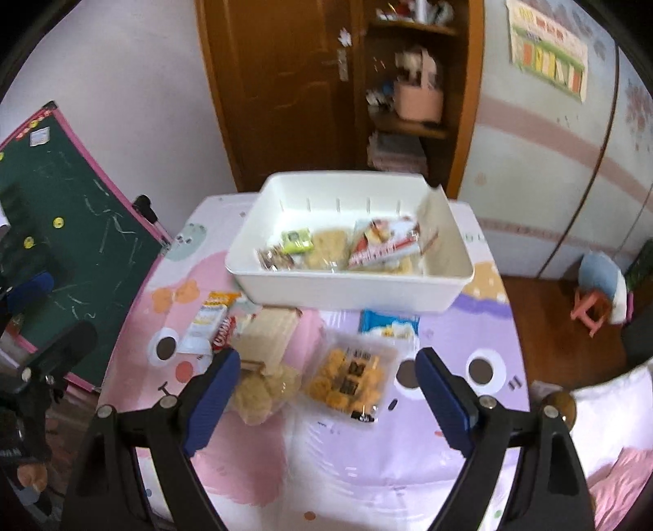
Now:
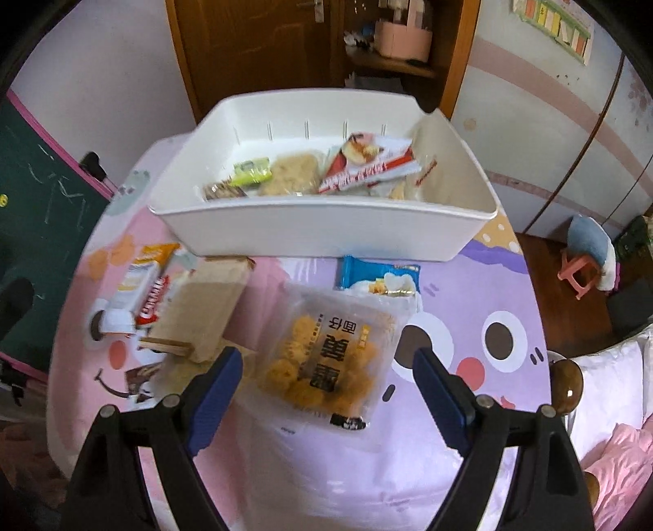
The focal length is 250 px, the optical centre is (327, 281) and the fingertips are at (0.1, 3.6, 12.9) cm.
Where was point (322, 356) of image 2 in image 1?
[347, 374]
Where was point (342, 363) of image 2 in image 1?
[361, 379]
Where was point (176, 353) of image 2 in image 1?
[249, 369]
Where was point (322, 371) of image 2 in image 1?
[347, 383]
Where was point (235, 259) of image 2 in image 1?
[287, 309]
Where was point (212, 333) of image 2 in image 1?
[275, 358]
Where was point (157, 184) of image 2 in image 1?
[230, 250]
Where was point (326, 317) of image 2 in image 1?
[351, 350]
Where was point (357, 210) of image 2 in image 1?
[374, 282]
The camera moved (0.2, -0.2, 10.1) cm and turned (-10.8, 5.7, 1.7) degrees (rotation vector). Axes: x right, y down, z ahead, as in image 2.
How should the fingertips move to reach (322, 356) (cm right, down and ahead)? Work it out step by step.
In image 1: (347, 374)
Lens distortion: too large to triangulate
Depth by eye ≈ 16.1 cm
Right of the camera ≈ -0.3 cm
Down from the camera ≈ 5.0 cm
Offset = (right, down, depth) − fingertips = (-0.3, 5.0, 16.1) − (0.1, 3.6, 12.9) = (-0.4, 1.4, 3.2) cm
Between the fingers? no
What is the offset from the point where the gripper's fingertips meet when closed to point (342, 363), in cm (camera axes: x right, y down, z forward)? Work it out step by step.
In image 1: (361, 379)
Lens distortion: too large to triangulate
Depth by eye ≈ 15.9 cm
Right of the camera ≈ 1.0 cm
Down from the camera ≈ 5.5 cm
Offset = (right, down, depth) − fingertips = (1.0, 5.5, 15.9) − (0.1, 3.6, 12.9) = (0.9, 1.9, 3.0) cm
Between the fingers? no
